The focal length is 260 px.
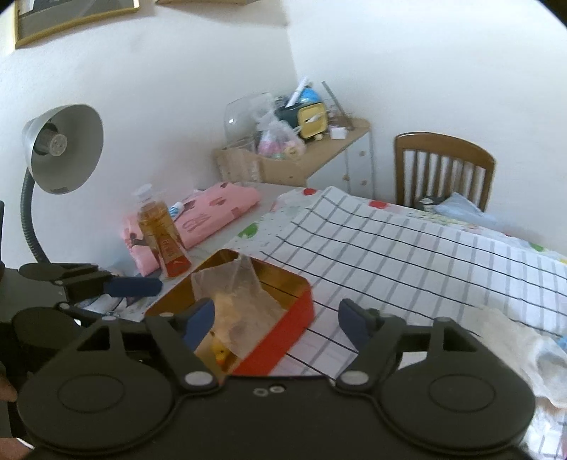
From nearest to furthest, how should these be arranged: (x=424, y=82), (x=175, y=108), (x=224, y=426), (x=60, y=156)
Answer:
1. (x=224, y=426)
2. (x=60, y=156)
3. (x=175, y=108)
4. (x=424, y=82)

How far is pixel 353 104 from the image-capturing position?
1.07 meters

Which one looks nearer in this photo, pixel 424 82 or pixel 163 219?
pixel 163 219

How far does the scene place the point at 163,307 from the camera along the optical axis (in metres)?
0.38

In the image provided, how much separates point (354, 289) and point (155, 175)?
0.66m

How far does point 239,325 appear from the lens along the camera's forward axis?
35.3 centimetres

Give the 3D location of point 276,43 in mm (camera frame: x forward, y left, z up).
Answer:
(967, 6, 912)

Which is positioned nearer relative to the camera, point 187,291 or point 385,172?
point 187,291

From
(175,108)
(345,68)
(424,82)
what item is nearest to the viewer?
(175,108)

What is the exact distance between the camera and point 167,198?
0.79 metres

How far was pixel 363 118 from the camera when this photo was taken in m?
1.09

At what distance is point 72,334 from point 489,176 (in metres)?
1.12

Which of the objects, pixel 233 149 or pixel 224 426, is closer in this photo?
pixel 224 426

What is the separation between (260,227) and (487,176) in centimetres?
85.1

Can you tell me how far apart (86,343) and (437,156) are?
119.9 cm

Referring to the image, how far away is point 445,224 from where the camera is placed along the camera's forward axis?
47.1 centimetres

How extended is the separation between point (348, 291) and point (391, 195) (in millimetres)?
999

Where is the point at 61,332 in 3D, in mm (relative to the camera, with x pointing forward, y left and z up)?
(98, 114, -48)

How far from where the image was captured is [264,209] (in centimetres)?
66.2

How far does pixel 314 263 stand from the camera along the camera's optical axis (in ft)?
1.54

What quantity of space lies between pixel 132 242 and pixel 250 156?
421mm

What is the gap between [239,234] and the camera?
0.59 m

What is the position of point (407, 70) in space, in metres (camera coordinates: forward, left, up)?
(0.830, -0.540, 0.709)
